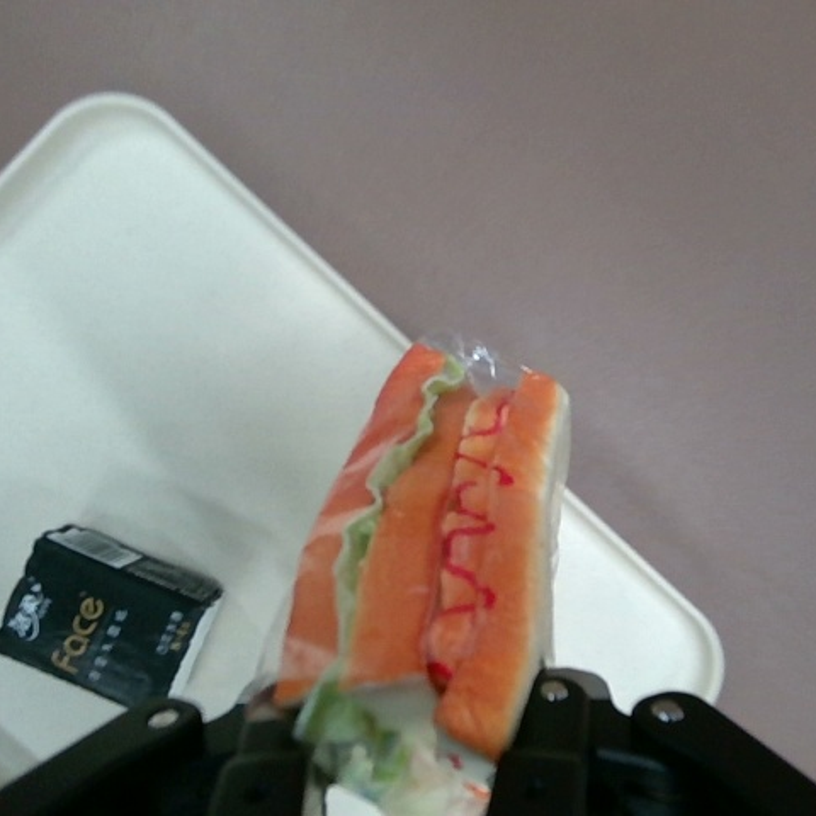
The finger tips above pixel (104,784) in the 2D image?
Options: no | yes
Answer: yes
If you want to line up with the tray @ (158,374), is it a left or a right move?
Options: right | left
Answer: left
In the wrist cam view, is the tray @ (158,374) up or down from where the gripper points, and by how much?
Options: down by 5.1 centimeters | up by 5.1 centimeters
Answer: up by 5.1 centimeters
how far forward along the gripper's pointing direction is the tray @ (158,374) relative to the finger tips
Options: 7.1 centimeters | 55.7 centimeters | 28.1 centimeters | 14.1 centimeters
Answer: 14.1 centimeters
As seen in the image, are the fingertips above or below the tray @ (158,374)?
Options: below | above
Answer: below
